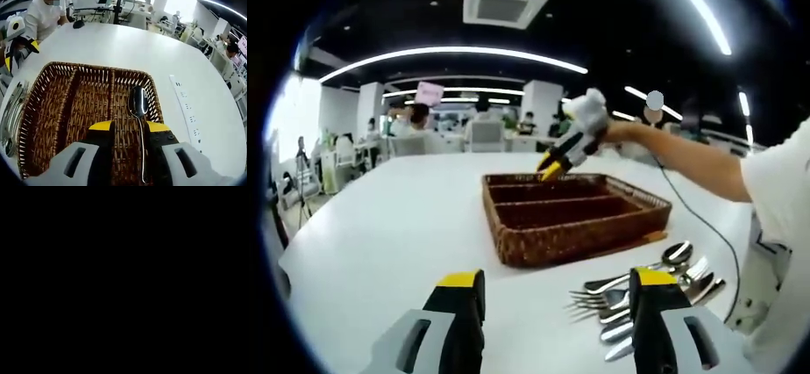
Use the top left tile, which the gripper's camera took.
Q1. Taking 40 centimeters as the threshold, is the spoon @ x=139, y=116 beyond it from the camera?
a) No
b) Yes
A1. a) No

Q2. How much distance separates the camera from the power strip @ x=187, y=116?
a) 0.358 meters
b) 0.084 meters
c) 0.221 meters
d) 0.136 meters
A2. c) 0.221 meters

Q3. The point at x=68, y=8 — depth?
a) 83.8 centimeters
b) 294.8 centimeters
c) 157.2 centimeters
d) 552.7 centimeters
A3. c) 157.2 centimeters

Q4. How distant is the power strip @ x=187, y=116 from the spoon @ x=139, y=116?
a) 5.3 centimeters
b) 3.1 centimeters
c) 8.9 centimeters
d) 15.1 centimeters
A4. d) 15.1 centimeters

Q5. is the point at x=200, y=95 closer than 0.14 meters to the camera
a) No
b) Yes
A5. a) No

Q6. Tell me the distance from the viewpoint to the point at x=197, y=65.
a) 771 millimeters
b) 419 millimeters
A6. b) 419 millimeters

